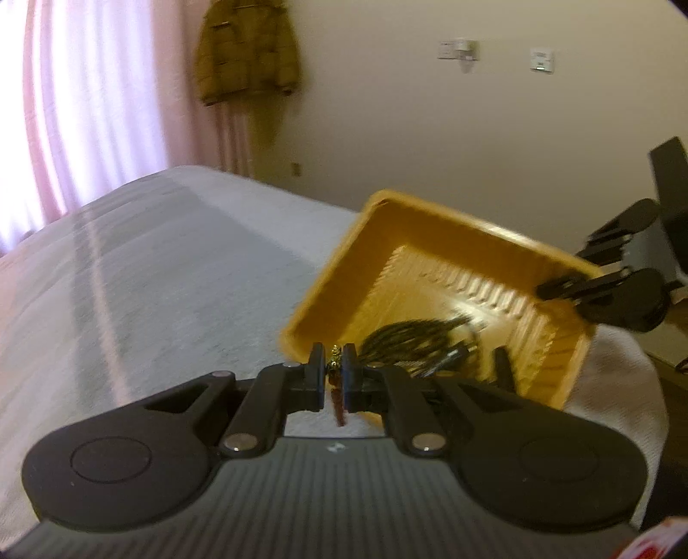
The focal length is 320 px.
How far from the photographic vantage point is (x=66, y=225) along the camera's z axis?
75.4 centimetres

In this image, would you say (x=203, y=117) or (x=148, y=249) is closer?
(x=148, y=249)

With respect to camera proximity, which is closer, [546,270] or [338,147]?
[546,270]

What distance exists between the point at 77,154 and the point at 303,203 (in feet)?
4.28

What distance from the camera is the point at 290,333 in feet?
1.05

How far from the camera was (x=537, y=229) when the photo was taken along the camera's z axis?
1.10 meters

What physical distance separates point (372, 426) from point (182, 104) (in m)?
1.78

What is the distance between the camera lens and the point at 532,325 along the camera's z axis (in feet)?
0.90

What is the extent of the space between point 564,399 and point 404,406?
0.662 ft

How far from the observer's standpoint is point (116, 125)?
1212 mm

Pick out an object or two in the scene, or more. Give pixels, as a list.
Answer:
- dark red bead bracelet (337, 401)

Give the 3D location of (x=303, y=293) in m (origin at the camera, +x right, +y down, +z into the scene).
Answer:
(-0.044, 0.028, 0.433)

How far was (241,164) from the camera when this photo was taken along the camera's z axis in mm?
1830

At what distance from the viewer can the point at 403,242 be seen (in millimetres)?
378

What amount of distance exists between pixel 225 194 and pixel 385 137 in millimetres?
919

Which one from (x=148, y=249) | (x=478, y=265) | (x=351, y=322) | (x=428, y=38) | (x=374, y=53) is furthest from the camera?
(x=374, y=53)

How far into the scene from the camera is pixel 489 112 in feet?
3.35

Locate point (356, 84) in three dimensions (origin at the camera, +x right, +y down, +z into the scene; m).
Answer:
(0.100, -0.910, 1.366)
